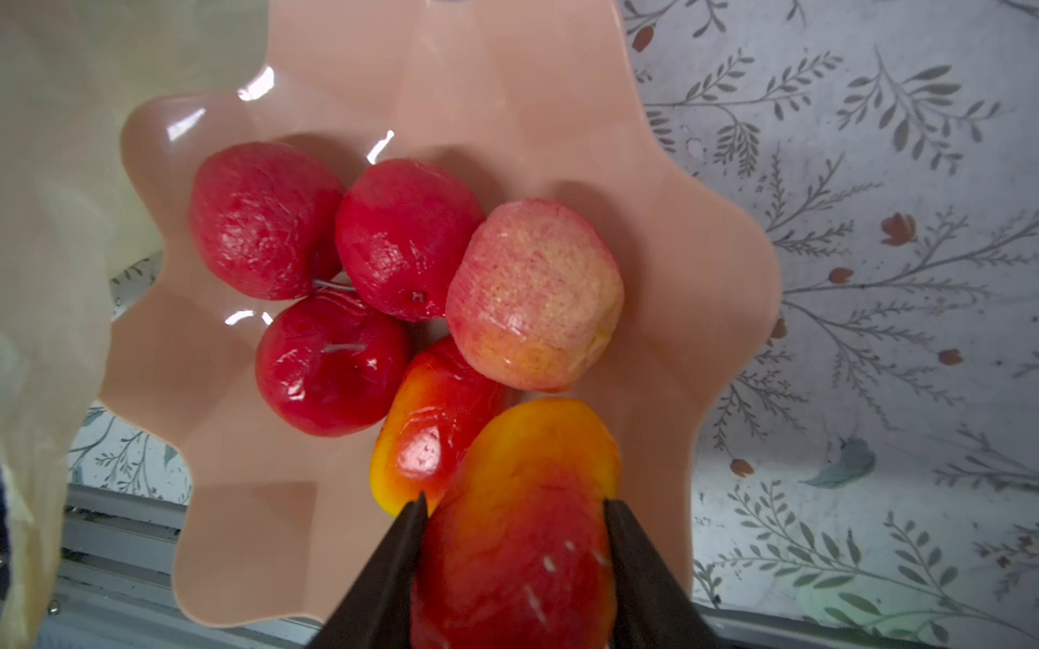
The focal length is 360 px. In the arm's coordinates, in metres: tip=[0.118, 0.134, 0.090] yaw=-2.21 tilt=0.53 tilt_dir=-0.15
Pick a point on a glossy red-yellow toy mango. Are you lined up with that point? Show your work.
Glossy red-yellow toy mango: at (514, 575)
Where the gripper would land: (517, 525)
Gap right in the image ≈ 0.006 m
Gap up in the image ≈ 0.003 m
Image right, in the arm's axes = (cos(yaw), sin(yaw)) = (cos(-2.21), sin(-2.21)) = (-0.597, -0.803)
Image up, in the arm's axes = (-sin(yaw), cos(yaw)) = (0.803, -0.597)
Move = gap right · image right + gap up · image up = 0.006 · (-0.597, -0.803) + 0.003 · (0.803, -0.597) = (-0.001, -0.007) m
New position = tip + move = (0.118, 0.134) + (-0.001, -0.007) = (0.117, 0.127) m
Length of the move = √((-0.001)² + (-0.007)²) = 0.007 m
Lined up (within 0.02 m)? 0.007 < 0.02, so yes
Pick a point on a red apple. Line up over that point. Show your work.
Red apple: at (409, 217)
Where the gripper would land: (517, 525)
Gap right in the image ≈ -0.046 m
Gap up in the image ≈ 0.083 m
Image right, in the arm's axes = (cos(yaw), sin(yaw)) = (cos(-2.21), sin(-2.21)) = (-0.597, -0.803)
Image up, in the arm's axes = (-sin(yaw), cos(yaw)) = (0.803, -0.597)
Move = gap right · image right + gap up · image up = -0.046 · (-0.597, -0.803) + 0.083 · (0.803, -0.597) = (0.094, -0.013) m
New position = tip + move = (0.118, 0.134) + (0.094, -0.013) = (0.212, 0.121) m
Length of the move = √(0.094² + (-0.013)²) = 0.095 m
Already lined up (within 0.02 m)? 0.095 ≥ 0.02, so no
